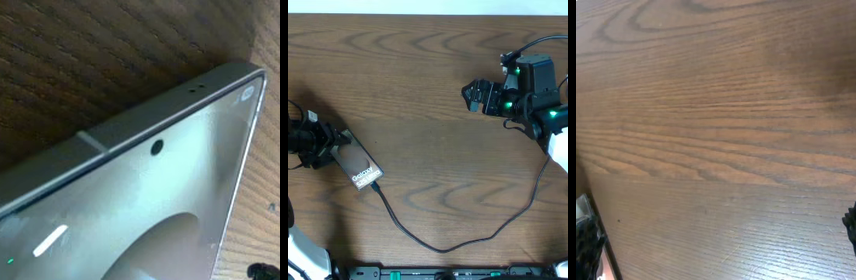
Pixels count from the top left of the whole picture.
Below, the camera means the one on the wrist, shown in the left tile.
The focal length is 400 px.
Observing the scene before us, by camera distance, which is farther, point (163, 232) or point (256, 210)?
point (256, 210)

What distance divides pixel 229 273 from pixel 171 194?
9.5 cm

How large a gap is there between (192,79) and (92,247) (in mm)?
46

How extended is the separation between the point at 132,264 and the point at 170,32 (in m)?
0.059

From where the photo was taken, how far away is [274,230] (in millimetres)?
177

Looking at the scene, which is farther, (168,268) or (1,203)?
(168,268)

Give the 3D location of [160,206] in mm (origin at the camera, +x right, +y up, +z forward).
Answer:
(5, -17, 98)

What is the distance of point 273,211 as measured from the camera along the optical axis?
16.5 centimetres

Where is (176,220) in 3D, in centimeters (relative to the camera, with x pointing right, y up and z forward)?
(1.0, -2.2, 10.8)

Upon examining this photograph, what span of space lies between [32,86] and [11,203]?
22 mm

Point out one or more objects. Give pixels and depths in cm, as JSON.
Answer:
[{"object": "phone", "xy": [119, 206], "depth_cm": 8.6}]

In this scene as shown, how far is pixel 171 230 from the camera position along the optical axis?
0.109 metres

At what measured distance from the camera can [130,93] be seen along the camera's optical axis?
0.291ft

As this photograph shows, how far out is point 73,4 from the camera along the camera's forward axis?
0.230 feet

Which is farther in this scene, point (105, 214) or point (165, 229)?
point (165, 229)

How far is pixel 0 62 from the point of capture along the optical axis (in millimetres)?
68

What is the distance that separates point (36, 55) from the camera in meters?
0.072

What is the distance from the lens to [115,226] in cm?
8.9
